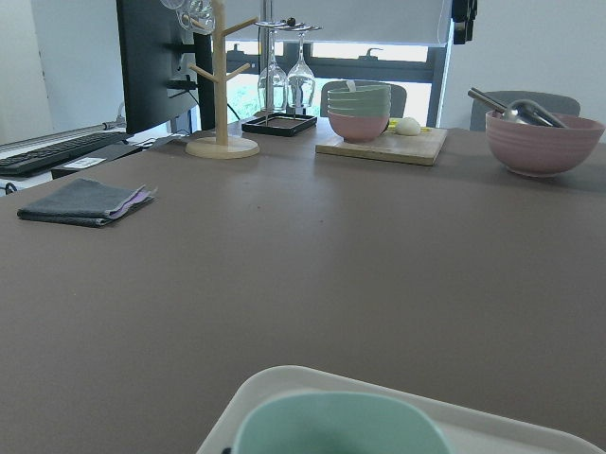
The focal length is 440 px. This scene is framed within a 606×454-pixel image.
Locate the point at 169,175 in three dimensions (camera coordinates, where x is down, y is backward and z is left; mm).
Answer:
(-89, -723, 221)

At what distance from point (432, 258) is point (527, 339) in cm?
14.4

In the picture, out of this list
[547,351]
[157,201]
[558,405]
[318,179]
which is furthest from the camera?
[318,179]

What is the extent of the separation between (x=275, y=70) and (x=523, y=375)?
3.416 ft

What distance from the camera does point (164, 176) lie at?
722 millimetres

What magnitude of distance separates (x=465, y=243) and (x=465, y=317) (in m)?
0.160

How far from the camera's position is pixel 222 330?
34.6 centimetres

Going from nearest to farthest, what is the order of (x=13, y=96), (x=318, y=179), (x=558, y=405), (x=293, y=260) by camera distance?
(x=558, y=405)
(x=293, y=260)
(x=318, y=179)
(x=13, y=96)

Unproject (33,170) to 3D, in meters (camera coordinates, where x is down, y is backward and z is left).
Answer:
(-0.136, -1.014, 0.623)

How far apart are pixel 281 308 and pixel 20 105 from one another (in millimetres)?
2250

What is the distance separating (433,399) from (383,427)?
0.098 m

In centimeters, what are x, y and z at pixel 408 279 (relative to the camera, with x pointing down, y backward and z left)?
(4.9, -43.1, -10.3)

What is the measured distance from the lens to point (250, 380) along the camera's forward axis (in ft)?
0.911

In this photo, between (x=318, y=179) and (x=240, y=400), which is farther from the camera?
(x=318, y=179)

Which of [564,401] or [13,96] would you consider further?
[13,96]

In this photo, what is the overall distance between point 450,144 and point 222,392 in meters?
0.882

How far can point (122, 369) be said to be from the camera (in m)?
0.303

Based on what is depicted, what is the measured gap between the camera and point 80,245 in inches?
18.77

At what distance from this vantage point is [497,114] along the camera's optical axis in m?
0.856

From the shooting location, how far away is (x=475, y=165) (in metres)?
0.841

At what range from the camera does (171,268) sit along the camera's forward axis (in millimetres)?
437

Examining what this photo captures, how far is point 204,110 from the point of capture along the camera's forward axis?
1091 millimetres

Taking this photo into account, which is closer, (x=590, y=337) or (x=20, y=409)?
(x=20, y=409)
